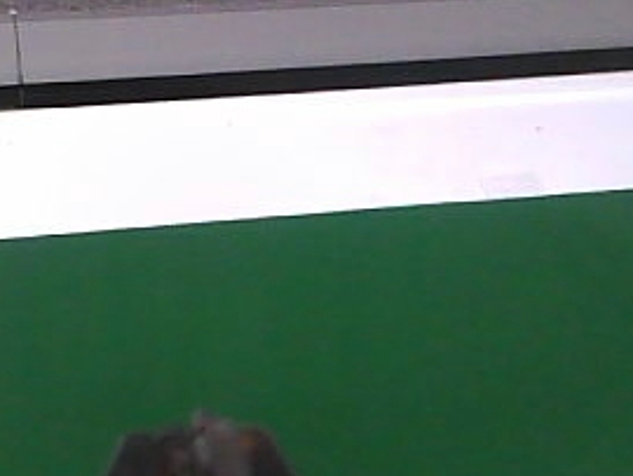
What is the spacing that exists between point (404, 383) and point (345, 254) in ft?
0.203

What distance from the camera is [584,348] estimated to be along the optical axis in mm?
388

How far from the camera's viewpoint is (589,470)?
349 mm

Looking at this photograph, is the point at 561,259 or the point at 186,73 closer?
the point at 561,259

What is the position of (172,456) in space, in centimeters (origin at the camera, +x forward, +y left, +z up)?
(10.6, 1.3, -2.0)

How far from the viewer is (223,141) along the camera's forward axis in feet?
1.863

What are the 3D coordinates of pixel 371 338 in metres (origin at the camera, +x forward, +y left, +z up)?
(0.381, -0.018, -0.033)

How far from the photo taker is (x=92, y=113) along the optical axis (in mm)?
573

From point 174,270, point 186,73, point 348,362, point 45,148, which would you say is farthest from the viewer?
point 186,73

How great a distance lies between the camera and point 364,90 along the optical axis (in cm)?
61.9

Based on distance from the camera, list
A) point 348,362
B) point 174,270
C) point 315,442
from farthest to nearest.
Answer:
1. point 174,270
2. point 348,362
3. point 315,442

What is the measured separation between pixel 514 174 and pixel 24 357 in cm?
29.5

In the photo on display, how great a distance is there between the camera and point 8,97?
0.570 meters

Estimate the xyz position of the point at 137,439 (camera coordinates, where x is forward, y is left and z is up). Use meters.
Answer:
(0.115, 0.018, -0.021)

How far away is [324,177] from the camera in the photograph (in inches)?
21.96

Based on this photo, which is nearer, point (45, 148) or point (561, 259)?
point (561, 259)

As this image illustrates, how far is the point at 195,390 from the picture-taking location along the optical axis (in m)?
0.357

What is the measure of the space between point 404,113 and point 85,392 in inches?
11.72

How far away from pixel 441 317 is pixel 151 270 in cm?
10.0

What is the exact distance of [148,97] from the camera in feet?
1.939

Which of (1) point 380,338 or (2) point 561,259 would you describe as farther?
(2) point 561,259

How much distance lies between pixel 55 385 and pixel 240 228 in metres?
0.098

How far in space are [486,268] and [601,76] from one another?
26.9 cm
